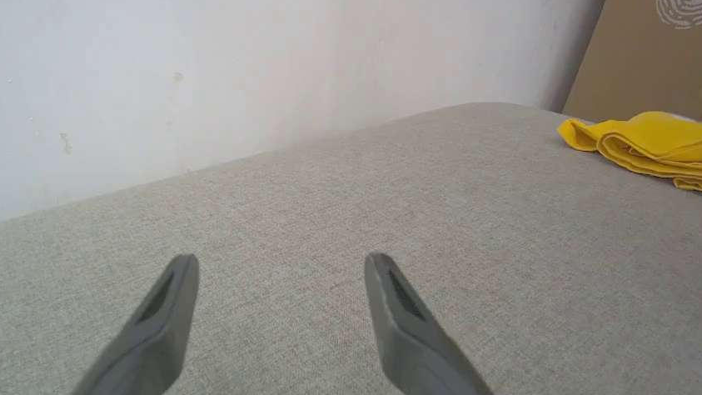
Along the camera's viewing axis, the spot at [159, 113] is 42 centimetres out.
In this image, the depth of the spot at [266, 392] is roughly 14 centimetres.
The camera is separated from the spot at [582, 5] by 96 centimetres.
